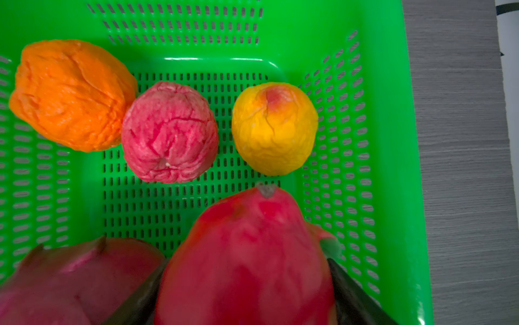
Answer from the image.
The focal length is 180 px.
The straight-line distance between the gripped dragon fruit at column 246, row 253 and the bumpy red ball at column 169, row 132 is 3.3 inches.
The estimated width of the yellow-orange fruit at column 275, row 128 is 2.5 inches.
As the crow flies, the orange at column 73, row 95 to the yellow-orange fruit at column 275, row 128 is 4.9 inches.
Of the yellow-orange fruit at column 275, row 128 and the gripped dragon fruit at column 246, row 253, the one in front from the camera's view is the gripped dragon fruit.
